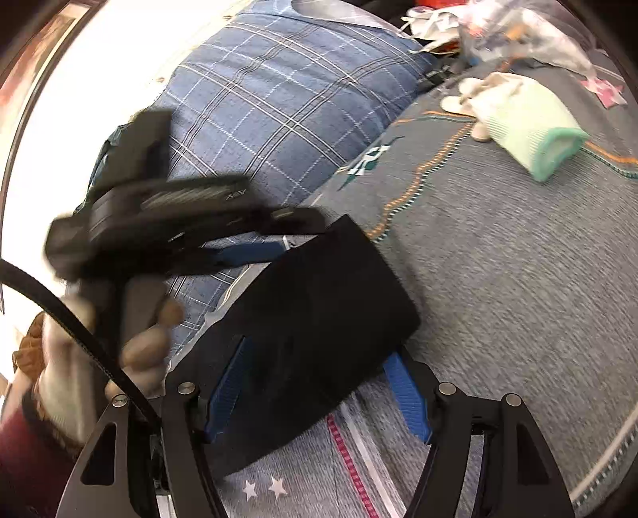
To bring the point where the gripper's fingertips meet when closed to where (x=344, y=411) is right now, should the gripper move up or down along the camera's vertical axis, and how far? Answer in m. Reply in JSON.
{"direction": "down", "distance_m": 0.041}

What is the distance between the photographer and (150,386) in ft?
0.387

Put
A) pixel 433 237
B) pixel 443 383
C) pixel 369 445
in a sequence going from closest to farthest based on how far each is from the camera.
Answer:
pixel 443 383 < pixel 369 445 < pixel 433 237

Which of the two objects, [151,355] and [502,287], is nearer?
[502,287]

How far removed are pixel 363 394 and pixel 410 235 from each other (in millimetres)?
101

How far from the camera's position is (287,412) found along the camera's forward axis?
13.0 cm

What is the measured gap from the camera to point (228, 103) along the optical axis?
35.5 cm

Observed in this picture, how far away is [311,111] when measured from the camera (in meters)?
0.359

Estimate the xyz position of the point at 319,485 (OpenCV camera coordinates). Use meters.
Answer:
(0.002, 0.120, 0.101)

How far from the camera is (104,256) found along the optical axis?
9.4 centimetres

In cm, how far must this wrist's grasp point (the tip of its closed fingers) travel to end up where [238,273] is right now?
36.8

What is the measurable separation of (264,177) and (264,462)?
40.4 cm

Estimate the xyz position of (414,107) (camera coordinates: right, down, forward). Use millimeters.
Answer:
(146, -245, 280)

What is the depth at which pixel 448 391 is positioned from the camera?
7.1 cm

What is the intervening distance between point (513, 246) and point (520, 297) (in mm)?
28

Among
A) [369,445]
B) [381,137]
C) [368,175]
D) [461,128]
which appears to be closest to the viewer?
[369,445]

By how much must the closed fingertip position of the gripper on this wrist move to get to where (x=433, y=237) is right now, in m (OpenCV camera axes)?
(0.068, -0.058, 0.004)

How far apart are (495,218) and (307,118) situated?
0.367 metres

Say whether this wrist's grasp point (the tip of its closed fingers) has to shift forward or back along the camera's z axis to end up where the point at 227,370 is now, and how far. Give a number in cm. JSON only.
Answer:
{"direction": "back", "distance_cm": 3.6}

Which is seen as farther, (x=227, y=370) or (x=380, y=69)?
(x=380, y=69)

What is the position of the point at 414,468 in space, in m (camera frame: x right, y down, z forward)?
(0.045, 0.088, 0.078)

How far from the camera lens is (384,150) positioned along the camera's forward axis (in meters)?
0.261

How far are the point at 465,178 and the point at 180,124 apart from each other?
1.622ft

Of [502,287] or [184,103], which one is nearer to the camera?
[502,287]

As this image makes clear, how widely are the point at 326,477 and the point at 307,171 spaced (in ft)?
1.366

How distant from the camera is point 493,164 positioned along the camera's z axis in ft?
0.385

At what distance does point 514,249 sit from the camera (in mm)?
91
